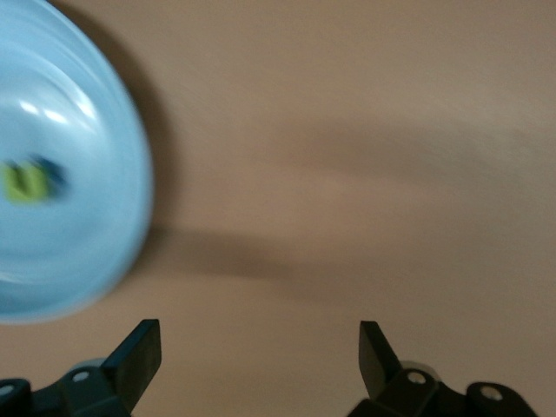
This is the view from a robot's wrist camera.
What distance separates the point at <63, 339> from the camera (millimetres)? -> 248 mm
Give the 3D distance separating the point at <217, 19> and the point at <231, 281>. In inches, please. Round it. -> 6 in
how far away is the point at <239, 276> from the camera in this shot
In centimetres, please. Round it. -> 23 cm
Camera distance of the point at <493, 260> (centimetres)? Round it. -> 23 cm
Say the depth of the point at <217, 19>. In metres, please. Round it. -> 0.19 m
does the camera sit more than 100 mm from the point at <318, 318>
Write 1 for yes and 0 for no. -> 1
